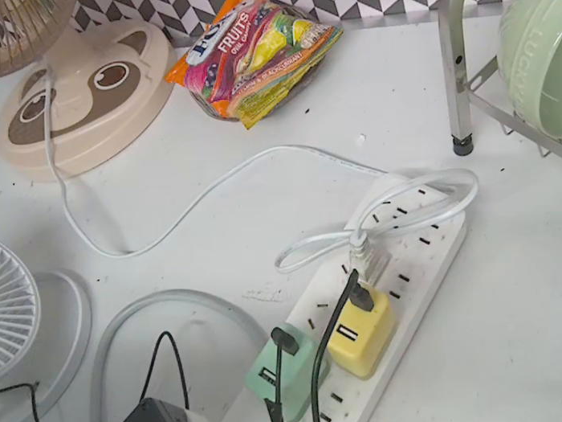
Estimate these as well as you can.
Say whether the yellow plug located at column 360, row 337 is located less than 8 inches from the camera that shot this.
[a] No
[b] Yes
a
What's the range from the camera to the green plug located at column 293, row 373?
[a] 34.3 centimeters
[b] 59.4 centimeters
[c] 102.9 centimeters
a
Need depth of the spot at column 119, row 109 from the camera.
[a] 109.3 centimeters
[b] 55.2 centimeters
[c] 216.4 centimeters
b
